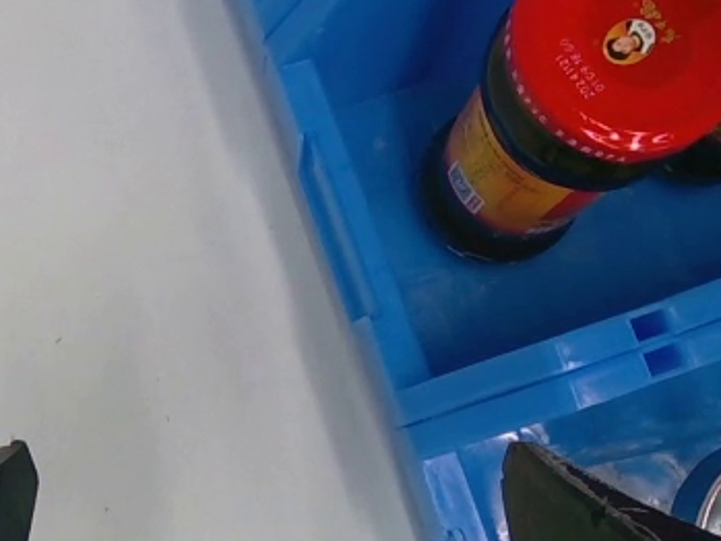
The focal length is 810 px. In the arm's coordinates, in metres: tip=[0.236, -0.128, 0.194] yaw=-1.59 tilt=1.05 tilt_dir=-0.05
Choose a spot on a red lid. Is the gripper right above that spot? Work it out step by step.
Red lid: at (629, 36)
Spot straight below the gripper: (251, 485)
Error right in the image ≈ 0.101 m
Error up in the image ≈ 0.116 m
Image right, in the arm's axes = (cos(yaw), sin(yaw)) = (cos(-1.59), sin(-1.59)) = (-0.019, -1.000)
Image up, in the arm's axes = (-sin(yaw), cos(yaw)) = (1.000, -0.019)
Move = error right × image right + error up × image up = 0.101 × (-0.019, -1.000) + 0.116 × (1.000, -0.019) = (0.114, -0.103) m
New position = tip + move = (0.236, -0.128) + (0.114, -0.103) = (0.350, -0.231) m
Length of the move = √(0.114² + (-0.103)²) = 0.154 m
Lined up (within 0.02 m)? 0.154 ≥ 0.02, so no
